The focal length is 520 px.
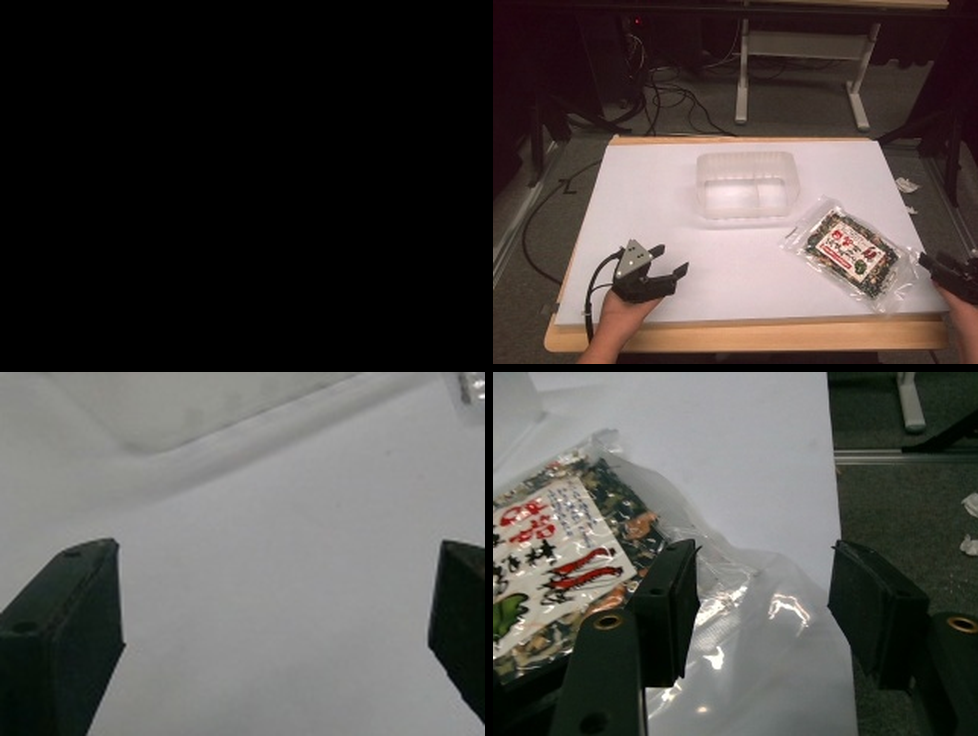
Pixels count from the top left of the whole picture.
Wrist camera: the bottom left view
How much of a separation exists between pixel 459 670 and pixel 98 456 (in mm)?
203

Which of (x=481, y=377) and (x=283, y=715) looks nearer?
(x=283, y=715)

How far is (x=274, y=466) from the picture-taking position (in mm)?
258

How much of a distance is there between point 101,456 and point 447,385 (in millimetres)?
224

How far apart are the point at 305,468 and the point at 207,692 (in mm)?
131

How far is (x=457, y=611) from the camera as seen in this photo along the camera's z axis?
0.309 feet

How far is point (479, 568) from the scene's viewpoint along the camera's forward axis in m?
0.089

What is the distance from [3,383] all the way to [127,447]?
93mm

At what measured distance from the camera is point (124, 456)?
9.91 inches

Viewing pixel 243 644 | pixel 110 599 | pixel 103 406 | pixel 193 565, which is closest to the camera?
pixel 110 599

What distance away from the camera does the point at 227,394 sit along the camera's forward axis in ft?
0.831

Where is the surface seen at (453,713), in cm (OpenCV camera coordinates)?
(7.1, 5.4, 17.6)

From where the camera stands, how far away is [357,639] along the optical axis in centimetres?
19.3

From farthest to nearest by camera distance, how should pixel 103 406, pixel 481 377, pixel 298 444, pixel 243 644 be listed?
pixel 481 377, pixel 298 444, pixel 103 406, pixel 243 644

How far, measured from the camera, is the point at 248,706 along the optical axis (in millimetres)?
171

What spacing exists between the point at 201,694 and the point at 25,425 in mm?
174

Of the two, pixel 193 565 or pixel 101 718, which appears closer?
pixel 101 718

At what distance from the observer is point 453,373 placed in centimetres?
34.2

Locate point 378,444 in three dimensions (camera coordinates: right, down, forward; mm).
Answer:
(73, -59, 279)

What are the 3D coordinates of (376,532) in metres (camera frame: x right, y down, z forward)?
(0.060, -0.010, 0.232)

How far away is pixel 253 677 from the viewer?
178 millimetres

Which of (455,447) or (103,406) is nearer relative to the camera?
(103,406)

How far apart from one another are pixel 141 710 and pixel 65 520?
0.312 ft
